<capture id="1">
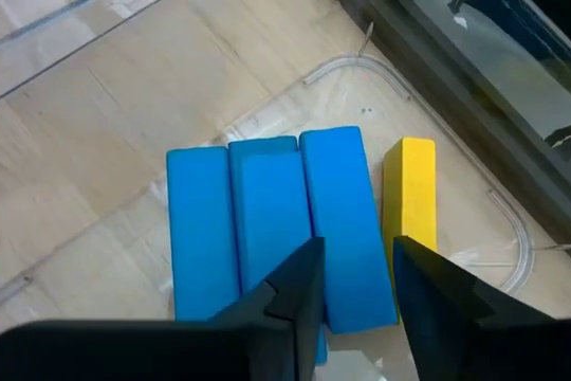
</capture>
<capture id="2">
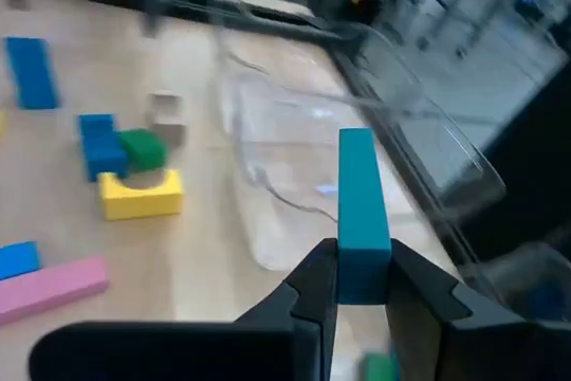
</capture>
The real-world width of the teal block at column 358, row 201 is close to 1.4 cm.
